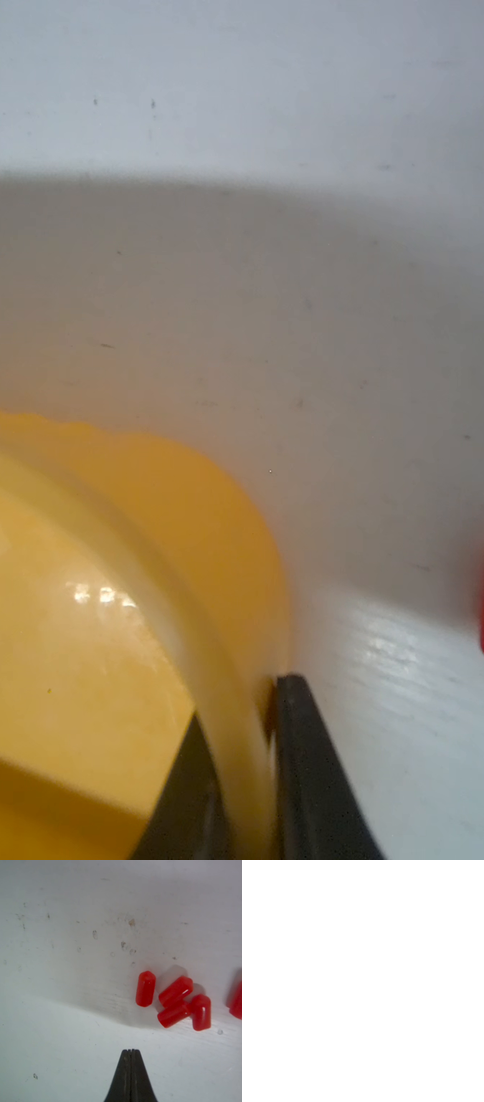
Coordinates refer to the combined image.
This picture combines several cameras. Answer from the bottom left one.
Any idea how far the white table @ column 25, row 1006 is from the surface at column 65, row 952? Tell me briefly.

Roughly 71 mm in a straight line.

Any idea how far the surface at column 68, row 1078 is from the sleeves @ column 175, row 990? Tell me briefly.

Roughly 151 mm in a straight line.

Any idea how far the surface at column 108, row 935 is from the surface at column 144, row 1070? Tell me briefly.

Roughly 81 mm in a straight line.

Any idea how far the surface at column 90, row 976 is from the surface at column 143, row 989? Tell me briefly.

Roughly 44 mm in a straight line.

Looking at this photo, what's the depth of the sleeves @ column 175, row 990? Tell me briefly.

87 mm or so.

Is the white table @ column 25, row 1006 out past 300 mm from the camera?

No.

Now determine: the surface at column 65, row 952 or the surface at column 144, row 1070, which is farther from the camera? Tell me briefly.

the surface at column 65, row 952

